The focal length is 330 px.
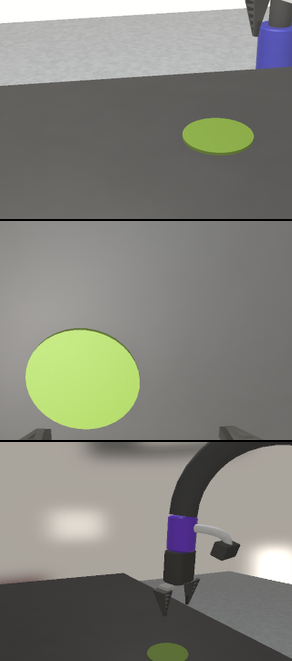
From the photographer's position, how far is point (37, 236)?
8.45 inches

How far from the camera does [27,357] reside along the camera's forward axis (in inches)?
9.76

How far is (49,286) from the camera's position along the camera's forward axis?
22.8 centimetres

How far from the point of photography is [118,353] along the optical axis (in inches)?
9.72

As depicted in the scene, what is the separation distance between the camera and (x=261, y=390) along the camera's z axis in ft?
0.889

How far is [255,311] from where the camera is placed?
9.65 inches

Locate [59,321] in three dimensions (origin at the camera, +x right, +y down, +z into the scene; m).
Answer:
(-0.064, -0.007, 0.238)

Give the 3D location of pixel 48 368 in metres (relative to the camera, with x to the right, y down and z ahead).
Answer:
(-0.075, 0.029, 0.248)

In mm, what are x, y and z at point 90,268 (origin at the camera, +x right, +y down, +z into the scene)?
(-39, -43, 225)

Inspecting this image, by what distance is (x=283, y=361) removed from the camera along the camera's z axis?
26.2cm

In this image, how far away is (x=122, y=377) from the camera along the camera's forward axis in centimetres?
25.5

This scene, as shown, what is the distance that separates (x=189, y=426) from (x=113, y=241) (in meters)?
0.163

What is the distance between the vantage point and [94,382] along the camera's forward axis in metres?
0.255
